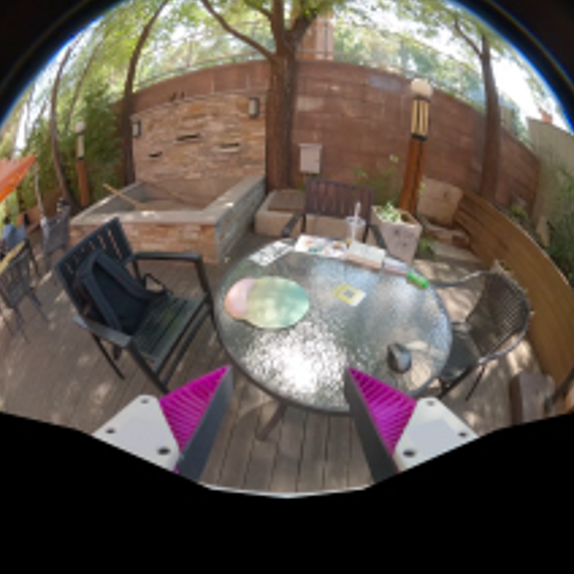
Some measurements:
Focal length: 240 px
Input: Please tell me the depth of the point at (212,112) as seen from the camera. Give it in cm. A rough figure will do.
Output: ~272 cm
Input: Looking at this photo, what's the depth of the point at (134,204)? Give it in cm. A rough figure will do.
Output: ~314 cm
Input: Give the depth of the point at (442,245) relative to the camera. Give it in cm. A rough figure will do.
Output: ~284 cm
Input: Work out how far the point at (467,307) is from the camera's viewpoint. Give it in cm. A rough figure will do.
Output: ~181 cm
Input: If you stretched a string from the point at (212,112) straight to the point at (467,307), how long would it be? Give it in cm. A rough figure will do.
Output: ~416 cm
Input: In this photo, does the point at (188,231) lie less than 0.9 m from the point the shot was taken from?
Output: no
